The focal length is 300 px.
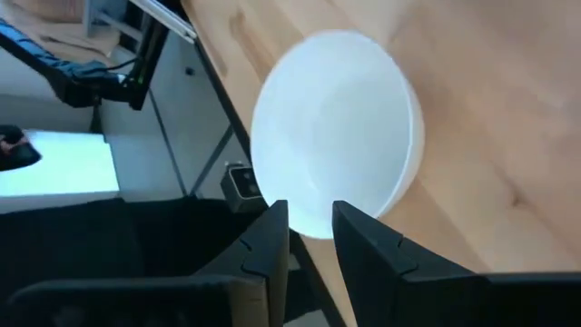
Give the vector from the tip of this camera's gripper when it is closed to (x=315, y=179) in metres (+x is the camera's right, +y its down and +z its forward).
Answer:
(0.016, -0.002, 0.195)

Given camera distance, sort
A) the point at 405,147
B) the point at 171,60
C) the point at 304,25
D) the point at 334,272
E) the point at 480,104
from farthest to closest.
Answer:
the point at 171,60 > the point at 304,25 > the point at 334,272 > the point at 405,147 > the point at 480,104

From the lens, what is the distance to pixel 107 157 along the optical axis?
3.397 meters

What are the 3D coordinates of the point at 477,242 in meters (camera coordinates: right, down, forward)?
(0.128, 0.054, 0.199)

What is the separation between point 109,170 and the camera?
3.299 m

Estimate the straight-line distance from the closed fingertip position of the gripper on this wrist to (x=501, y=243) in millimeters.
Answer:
154

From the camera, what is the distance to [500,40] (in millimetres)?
190

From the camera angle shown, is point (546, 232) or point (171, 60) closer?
point (546, 232)

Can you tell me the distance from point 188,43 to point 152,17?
0.126 metres

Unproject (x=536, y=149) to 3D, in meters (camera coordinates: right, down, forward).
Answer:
(0.149, -0.008, 0.177)

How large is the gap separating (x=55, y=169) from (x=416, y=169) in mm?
3887

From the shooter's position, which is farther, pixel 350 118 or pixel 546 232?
pixel 350 118

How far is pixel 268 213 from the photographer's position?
3.64 inches

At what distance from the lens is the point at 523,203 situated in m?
0.182

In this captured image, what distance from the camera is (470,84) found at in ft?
0.667

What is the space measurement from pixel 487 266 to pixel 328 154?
156 mm

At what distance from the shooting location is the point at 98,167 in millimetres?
3288

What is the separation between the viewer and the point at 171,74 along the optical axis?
0.590 metres

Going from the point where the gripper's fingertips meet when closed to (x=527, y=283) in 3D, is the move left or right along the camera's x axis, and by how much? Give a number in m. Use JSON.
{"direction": "right", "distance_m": 0.019}

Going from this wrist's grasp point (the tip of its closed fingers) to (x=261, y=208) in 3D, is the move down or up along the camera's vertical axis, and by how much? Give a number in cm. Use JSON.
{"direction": "down", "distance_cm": 3.3}

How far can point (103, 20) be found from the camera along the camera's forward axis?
1.567 m

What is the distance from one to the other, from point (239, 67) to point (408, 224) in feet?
0.984

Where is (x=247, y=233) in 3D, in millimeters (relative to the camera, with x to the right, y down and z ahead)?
(-11, 18, 77)

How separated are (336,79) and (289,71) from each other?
4.3 centimetres

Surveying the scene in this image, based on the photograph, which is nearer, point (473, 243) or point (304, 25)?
point (473, 243)

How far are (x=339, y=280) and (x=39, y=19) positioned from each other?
1983 mm

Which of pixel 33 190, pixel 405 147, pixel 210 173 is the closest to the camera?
pixel 405 147
